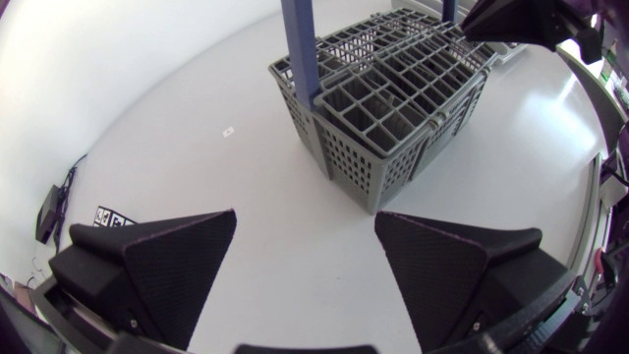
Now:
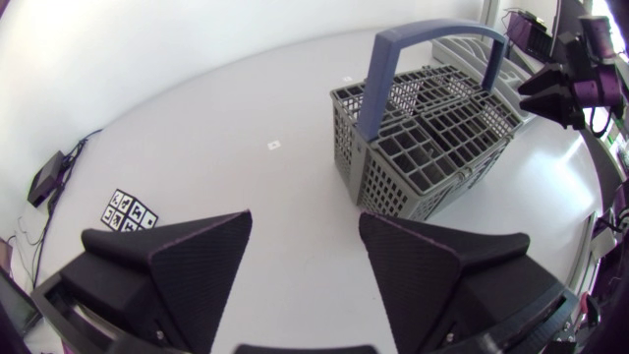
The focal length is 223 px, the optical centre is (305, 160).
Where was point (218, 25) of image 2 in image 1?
[170, 27]
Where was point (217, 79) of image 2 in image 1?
[179, 79]
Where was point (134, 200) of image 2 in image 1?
[111, 212]
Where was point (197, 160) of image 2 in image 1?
[164, 162]
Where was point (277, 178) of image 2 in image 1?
[232, 164]
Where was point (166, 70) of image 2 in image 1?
[131, 83]
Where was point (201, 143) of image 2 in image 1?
[167, 144]
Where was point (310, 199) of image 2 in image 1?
[264, 179]
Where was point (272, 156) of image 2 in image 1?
[227, 143]
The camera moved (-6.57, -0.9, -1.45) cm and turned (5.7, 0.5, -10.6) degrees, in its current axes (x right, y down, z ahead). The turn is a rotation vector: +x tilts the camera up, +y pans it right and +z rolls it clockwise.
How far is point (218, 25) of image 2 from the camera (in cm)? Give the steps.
Same point in image 1: (170, 27)
Lens distortion: too large to triangulate
Depth by eye: about 48.8 cm
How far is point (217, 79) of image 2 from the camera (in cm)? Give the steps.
Same point in image 1: (179, 79)
Lens distortion: too large to triangulate
Depth by eye: about 52.3 cm
